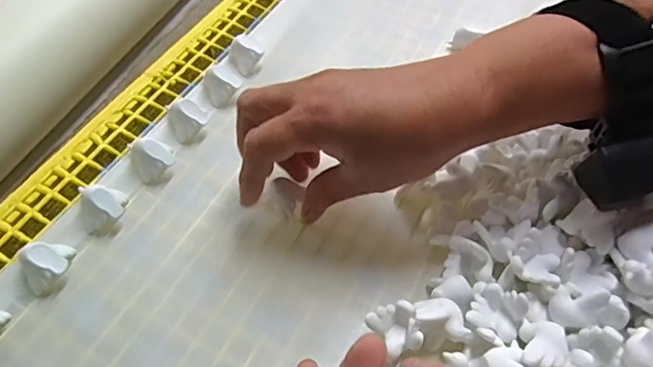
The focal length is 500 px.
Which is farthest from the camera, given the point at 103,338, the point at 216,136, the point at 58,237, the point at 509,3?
the point at 509,3

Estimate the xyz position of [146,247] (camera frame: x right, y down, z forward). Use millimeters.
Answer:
(-113, 40, 316)

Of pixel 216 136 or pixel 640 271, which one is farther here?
pixel 216 136

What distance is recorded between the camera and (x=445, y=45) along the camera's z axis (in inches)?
16.95

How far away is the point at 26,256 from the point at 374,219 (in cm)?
20.7

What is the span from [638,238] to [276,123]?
0.20 m

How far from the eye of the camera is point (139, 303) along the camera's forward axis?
0.963ft

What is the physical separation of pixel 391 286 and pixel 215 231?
0.12 m

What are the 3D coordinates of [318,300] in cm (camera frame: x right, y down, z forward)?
(-0.5, 6.9, 29.7)

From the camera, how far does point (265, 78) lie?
410mm

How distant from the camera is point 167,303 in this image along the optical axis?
294 millimetres

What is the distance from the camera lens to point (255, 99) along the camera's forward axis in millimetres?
289

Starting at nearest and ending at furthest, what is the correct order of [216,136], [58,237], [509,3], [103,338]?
[103,338]
[58,237]
[216,136]
[509,3]

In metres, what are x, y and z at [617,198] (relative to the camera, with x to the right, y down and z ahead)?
(0.151, 0.008, 0.260)

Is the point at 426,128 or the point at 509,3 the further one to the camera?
the point at 509,3

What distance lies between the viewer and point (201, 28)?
44.0 centimetres

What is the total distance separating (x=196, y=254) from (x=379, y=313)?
4.73 inches

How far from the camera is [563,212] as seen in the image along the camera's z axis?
0.30 m

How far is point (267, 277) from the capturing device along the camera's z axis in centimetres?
30.6

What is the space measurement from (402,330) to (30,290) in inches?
8.45

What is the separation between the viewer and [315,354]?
0.27 meters

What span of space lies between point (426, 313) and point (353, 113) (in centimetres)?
11.1
